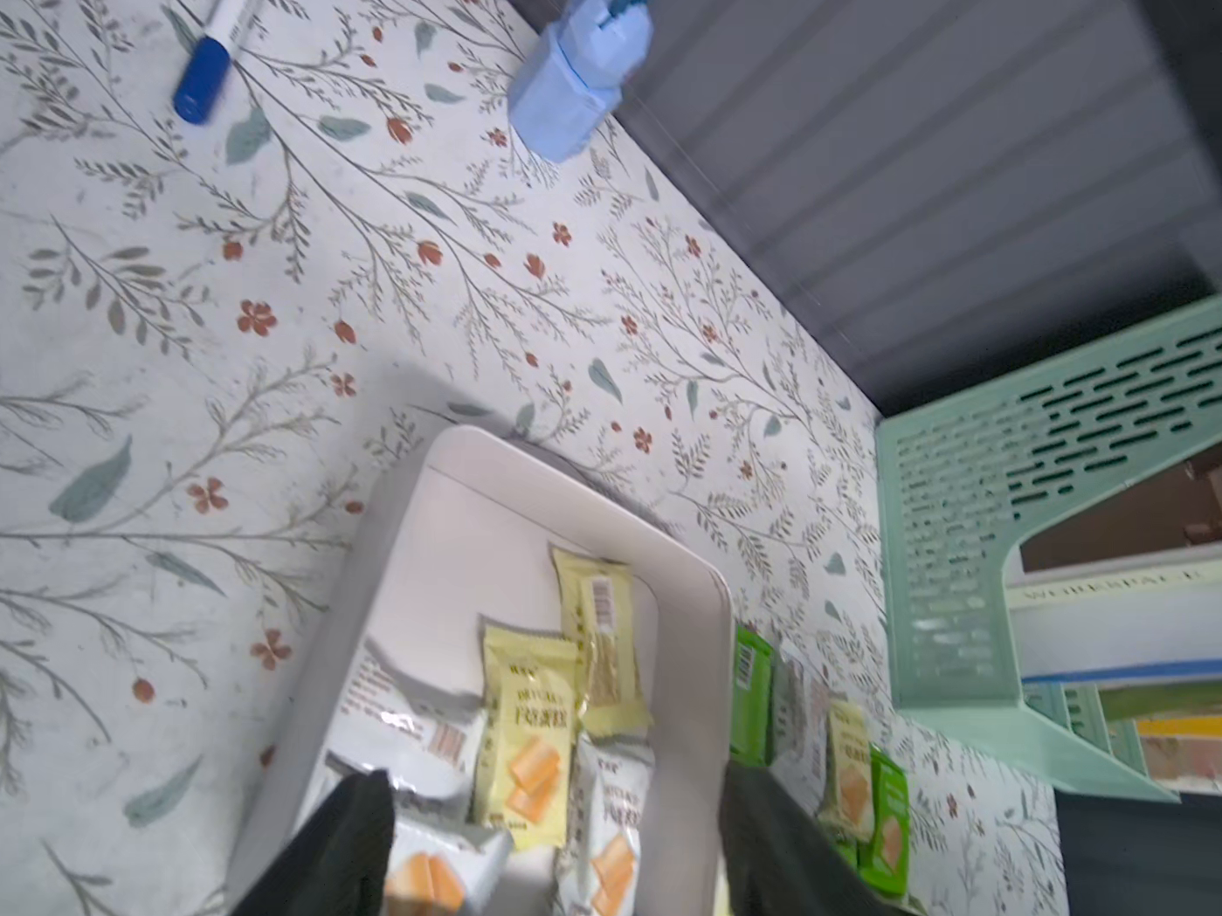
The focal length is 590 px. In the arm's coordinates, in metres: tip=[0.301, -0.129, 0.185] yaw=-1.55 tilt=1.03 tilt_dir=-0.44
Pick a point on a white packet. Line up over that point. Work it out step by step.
White packet: at (428, 886)
Where the gripper would land: (314, 766)
Error right in the image: about 0.052 m
Error up in the image: about -0.039 m
Image right, in the arm's axes = (cos(yaw), sin(yaw)) = (cos(-1.55), sin(-1.55)) = (0.021, -1.000)
Image up, in the arm's axes = (-sin(yaw), cos(yaw)) = (1.000, 0.021)
Move = error right * image right + error up * image up = 0.052 * (0.021, -1.000) + (-0.039) * (1.000, 0.021) = (-0.038, -0.053) m
New position = tip + move = (0.301, -0.129) + (-0.038, -0.053) = (0.263, -0.182) m
Length of the move = sqrt((-0.038)^2 + (-0.053)^2) = 0.065 m
Lined up before the move (within 0.02 m)? 0.065 >= 0.02, so no
